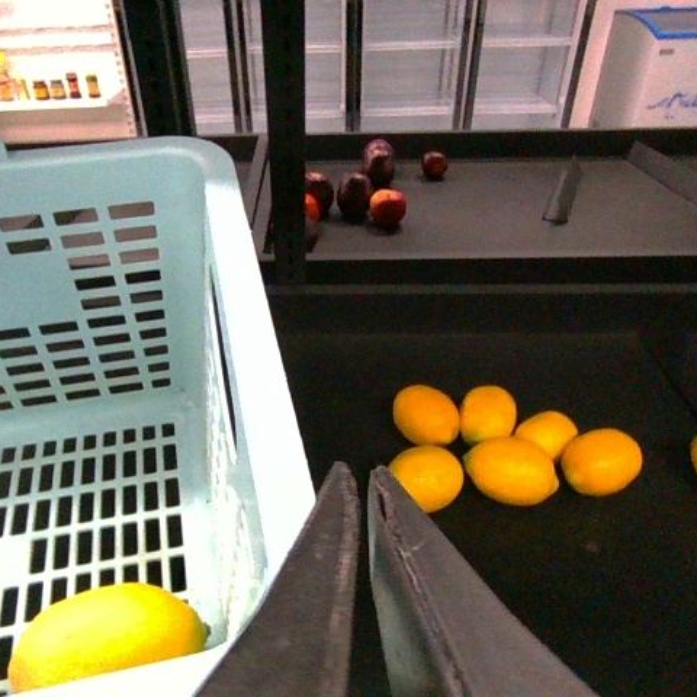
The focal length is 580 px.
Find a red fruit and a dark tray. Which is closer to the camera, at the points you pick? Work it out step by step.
Red fruit: at (386, 204), depth ≈ 113.4 cm
Dark tray: at (638, 581), depth ≈ 7.9 cm
Comparison: 7.9 < 113.4
Answer: dark tray
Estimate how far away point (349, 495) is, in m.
0.088
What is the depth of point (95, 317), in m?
0.355
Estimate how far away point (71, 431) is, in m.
0.402
